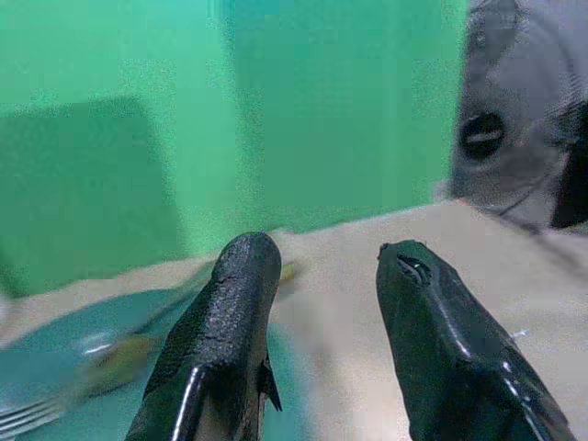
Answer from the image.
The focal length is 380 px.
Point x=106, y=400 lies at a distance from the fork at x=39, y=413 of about 0.039m.
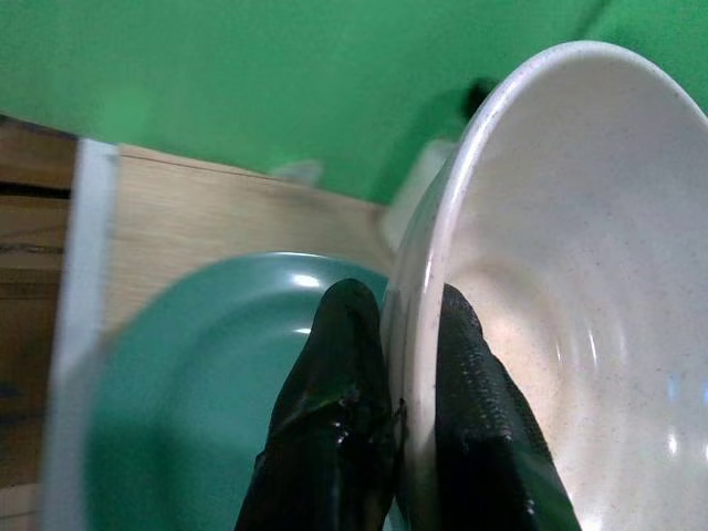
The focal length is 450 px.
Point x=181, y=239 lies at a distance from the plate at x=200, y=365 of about 0.107m.
